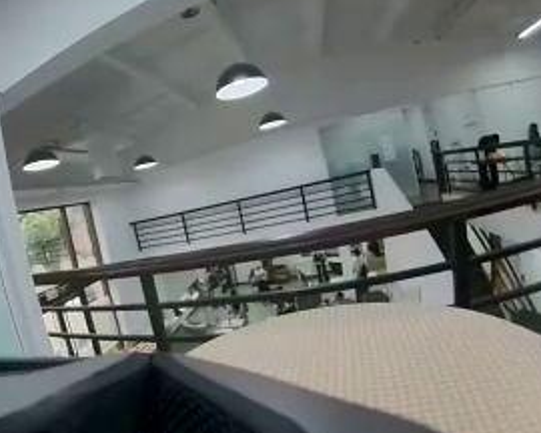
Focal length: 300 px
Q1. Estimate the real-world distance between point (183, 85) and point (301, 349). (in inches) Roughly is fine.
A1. About 228 in

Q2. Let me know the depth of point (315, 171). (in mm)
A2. About 7365 mm

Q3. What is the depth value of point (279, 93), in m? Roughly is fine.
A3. About 6.86 m

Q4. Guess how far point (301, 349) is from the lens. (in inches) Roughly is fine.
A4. About 34 in

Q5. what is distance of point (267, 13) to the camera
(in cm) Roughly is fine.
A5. About 434 cm

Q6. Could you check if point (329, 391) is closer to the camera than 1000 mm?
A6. Yes

